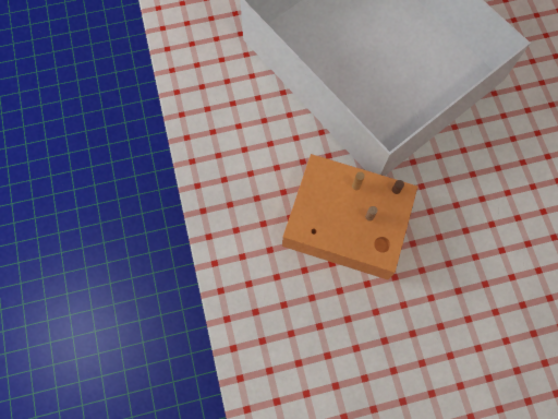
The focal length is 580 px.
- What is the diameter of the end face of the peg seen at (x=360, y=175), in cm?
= 0.9
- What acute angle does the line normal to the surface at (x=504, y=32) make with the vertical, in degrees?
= 90
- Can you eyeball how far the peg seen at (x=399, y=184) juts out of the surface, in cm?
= 1.7
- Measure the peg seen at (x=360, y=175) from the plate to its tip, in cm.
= 2.9
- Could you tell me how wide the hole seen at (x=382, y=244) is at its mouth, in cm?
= 1.6
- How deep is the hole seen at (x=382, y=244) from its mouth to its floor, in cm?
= 0.9
